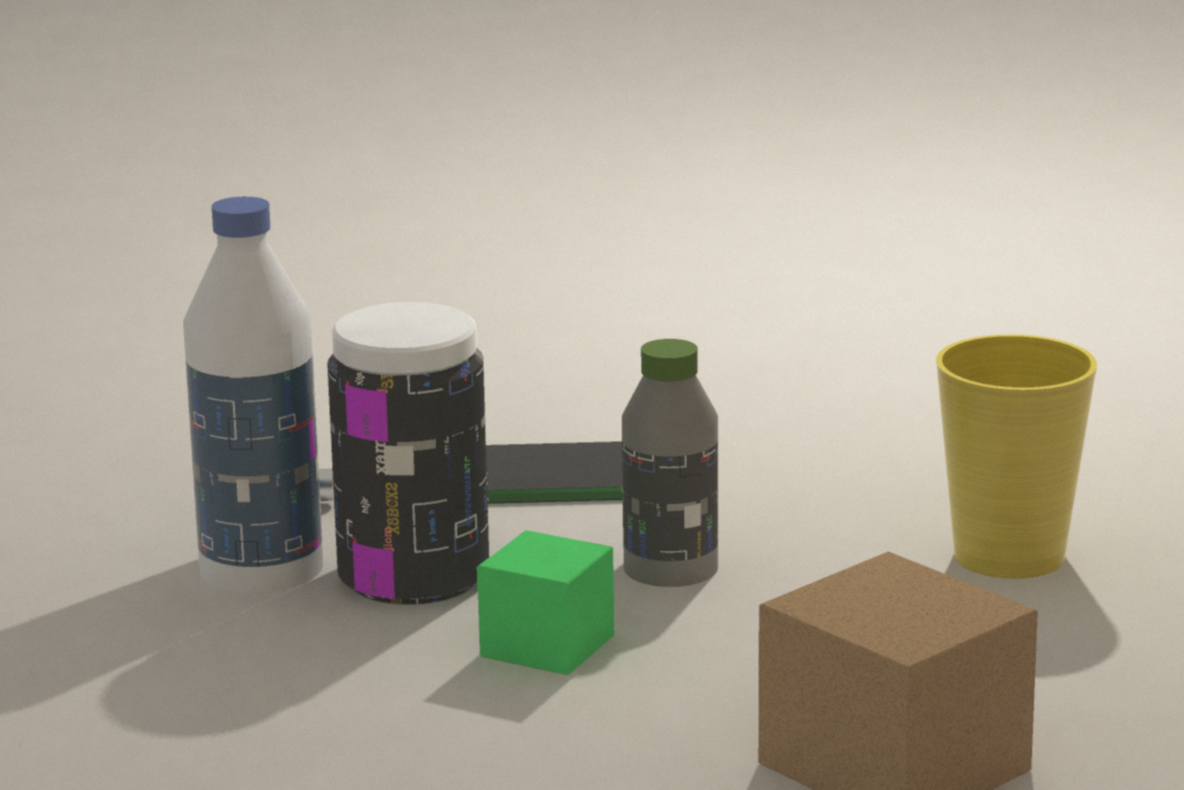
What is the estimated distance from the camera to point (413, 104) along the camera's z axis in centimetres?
254.0

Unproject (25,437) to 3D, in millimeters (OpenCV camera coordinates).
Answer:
(-341, 25, 1861)

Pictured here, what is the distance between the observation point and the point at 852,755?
140.3 centimetres

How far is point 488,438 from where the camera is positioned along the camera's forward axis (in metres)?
1.848

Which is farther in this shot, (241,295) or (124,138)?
(124,138)

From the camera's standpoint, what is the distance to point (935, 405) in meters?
1.886

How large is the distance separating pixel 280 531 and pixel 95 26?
1.269m

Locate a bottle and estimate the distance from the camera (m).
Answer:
[252, 413], 1.609 m

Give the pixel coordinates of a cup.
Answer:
(1013, 449)

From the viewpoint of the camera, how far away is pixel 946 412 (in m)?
1.631

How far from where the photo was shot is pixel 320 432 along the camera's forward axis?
6.104ft

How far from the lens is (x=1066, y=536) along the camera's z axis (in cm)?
165.6

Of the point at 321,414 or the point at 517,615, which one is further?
the point at 321,414

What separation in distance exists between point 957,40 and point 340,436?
123.6 cm

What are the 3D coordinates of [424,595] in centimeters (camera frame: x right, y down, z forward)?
(-8.8, 10.5, 162.0)

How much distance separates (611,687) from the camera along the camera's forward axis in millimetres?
1533

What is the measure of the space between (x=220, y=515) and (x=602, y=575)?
21.5cm

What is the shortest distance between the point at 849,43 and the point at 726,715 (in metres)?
1.299

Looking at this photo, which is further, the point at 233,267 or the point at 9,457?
the point at 9,457
